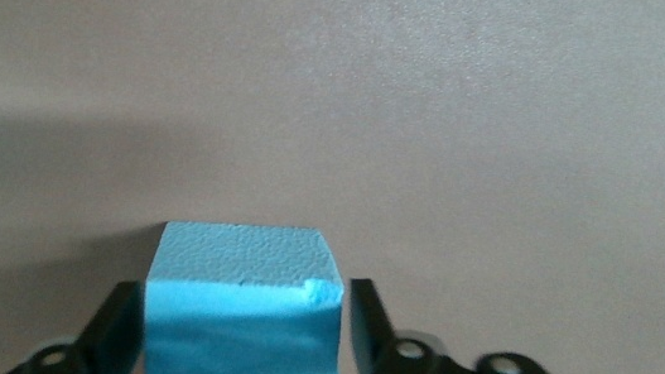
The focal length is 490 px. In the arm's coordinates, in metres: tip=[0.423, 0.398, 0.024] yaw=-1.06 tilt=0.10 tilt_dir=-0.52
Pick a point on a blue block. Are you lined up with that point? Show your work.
Blue block: at (242, 308)
Spot straight below the gripper: (245, 296)
Offset right in the image ≈ -0.002 m
Offset up in the image ≈ 0.005 m, after correcting for the viewing angle (in raw pixels, the point is below the landing spot)
Image right, in the arm's axes = (cos(yaw), sin(yaw)) = (cos(-1.06), sin(-1.06)) = (0.489, -0.872)
Image up, in the arm's axes = (-sin(yaw), cos(yaw)) = (0.872, 0.489)
Move = offset right · image right + offset up · image up = -0.002 · (0.489, -0.872) + 0.005 · (0.872, 0.489) = (0.003, 0.004) m
Target = tip + move = (0.423, 0.398) + (0.003, 0.004) = (0.426, 0.402) m
Distance to move = √(0.003² + 0.004²) = 0.005 m
Lined up (within 0.02 m)? 0.005 < 0.02, so yes
